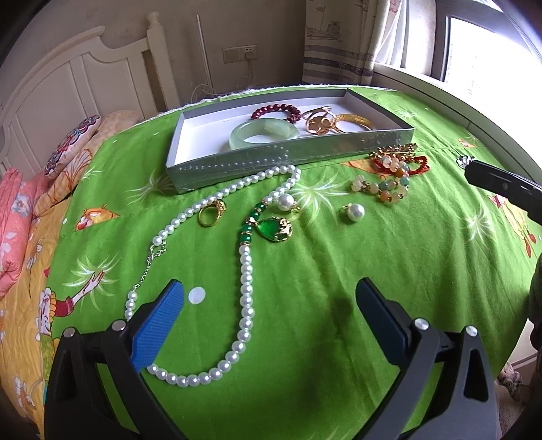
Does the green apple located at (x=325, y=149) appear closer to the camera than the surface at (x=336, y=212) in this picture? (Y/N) Not in the image
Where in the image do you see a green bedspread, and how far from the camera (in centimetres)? (x=321, y=271), 13.0 cm
